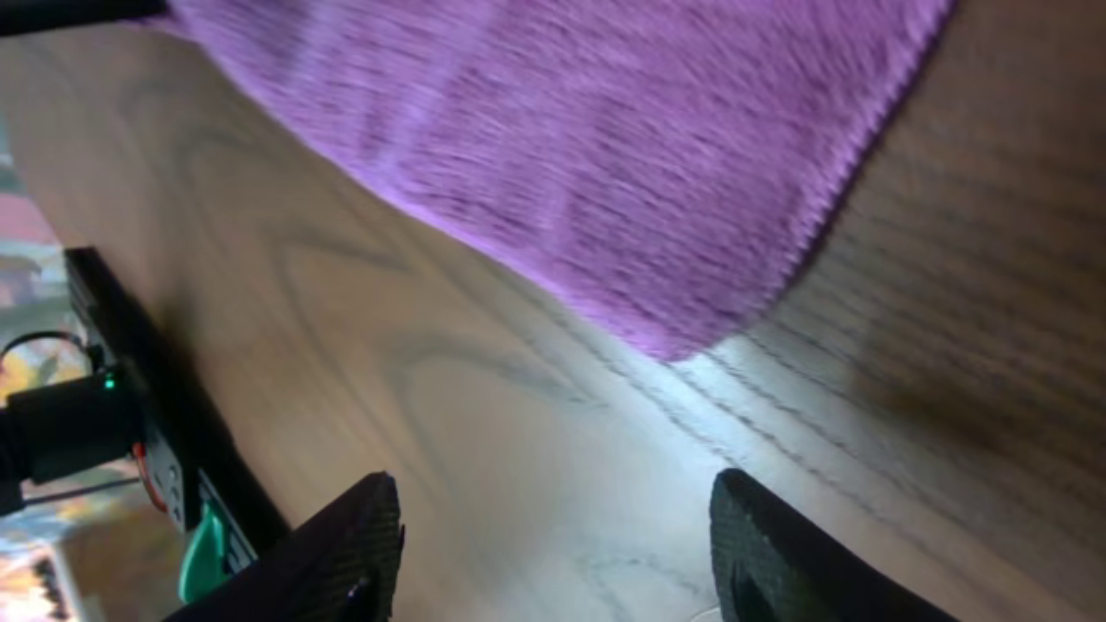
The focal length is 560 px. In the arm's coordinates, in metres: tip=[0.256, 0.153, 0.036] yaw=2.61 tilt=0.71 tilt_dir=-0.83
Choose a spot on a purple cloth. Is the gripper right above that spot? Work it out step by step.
Purple cloth: pixel (624, 139)
Spot straight below the gripper: (681, 419)
Error right in the image ~ -0.015 m
Error up in the image ~ 0.064 m
Image right, in the arm's axes = (cos(yaw), sin(yaw)) = (cos(2.61), sin(2.61)) = (-0.862, 0.507)
Image up, in the arm's axes = (-sin(yaw), cos(yaw)) = (-0.507, -0.862)
Move = error right * image right + error up * image up = -0.015 * (-0.862, 0.507) + 0.064 * (-0.507, -0.862) = (-0.020, -0.063) m
Target = tip + move = (0.256, 0.153) + (-0.020, -0.063) = (0.236, 0.090) m
Length of the move = sqrt((-0.020)**2 + (-0.063)**2) = 0.066 m
Lined up (within 0.02 m)? 0.066 >= 0.02, so no
